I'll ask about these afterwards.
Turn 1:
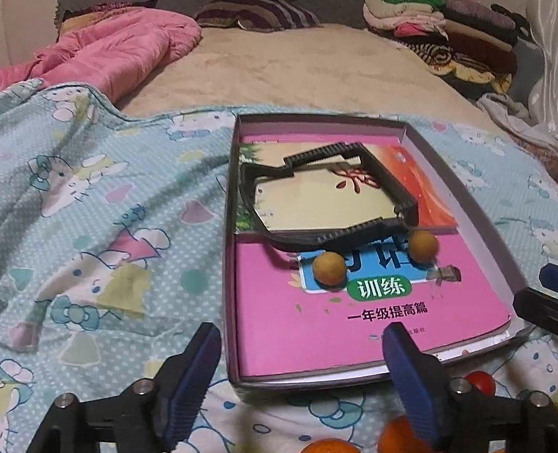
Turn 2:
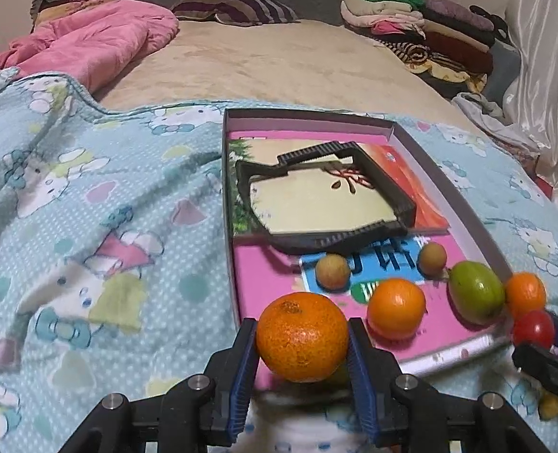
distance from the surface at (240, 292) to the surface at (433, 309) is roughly 14.5 cm
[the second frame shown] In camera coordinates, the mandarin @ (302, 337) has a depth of 9.8 cm.
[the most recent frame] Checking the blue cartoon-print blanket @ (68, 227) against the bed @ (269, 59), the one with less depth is the blue cartoon-print blanket.
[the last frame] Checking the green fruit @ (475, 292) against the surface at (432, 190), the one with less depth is the green fruit @ (475, 292).
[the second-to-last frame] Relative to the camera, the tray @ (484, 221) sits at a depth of 22.6 cm.
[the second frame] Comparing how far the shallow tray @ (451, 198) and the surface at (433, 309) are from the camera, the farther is the shallow tray @ (451, 198).
